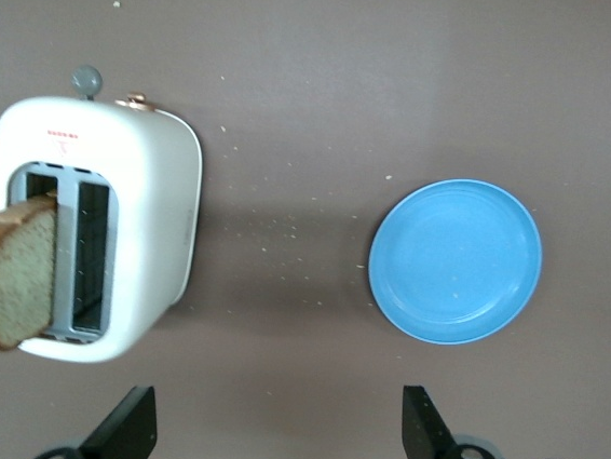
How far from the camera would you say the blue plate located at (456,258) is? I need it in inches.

19.5

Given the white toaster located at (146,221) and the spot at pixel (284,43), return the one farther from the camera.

spot at pixel (284,43)

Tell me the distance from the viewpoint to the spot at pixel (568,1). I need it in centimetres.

44.5

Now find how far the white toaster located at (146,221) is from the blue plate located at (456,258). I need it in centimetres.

34.8

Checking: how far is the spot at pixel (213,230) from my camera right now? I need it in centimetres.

49.8

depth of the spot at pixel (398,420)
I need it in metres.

0.546

